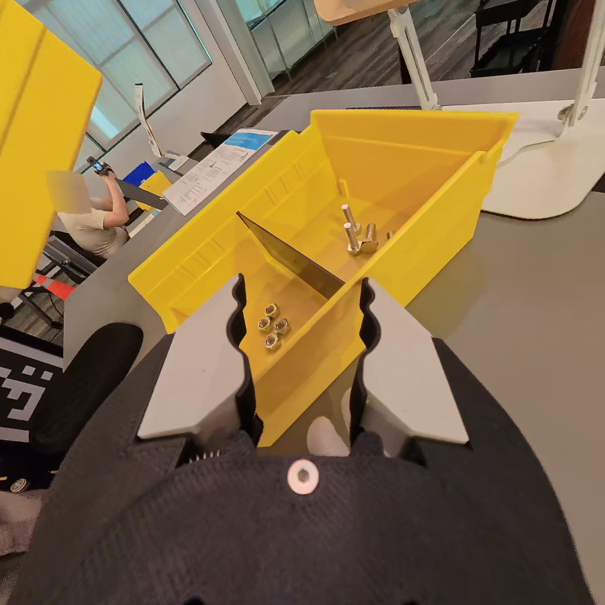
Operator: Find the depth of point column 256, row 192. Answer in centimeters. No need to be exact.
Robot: 29
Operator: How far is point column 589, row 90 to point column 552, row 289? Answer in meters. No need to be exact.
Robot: 0.17
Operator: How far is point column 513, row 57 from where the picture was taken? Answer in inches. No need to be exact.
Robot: 59
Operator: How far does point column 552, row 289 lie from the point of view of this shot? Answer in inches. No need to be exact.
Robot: 7
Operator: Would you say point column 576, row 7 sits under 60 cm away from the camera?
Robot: no
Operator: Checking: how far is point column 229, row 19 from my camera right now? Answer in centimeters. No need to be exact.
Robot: 382
